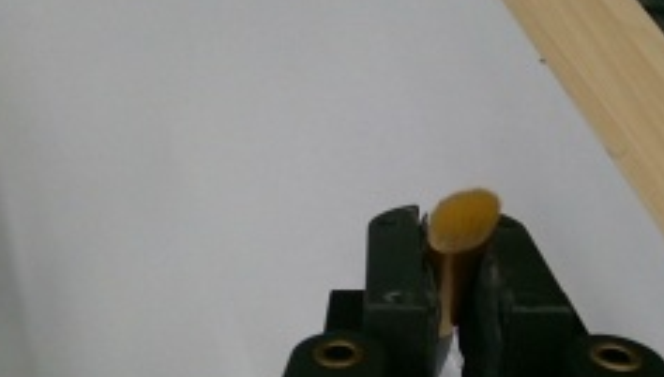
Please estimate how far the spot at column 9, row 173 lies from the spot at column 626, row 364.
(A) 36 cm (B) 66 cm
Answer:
A
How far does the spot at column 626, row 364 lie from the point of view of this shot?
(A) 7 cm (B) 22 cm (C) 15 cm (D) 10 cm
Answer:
A
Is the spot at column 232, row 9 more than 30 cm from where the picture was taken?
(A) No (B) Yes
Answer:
B
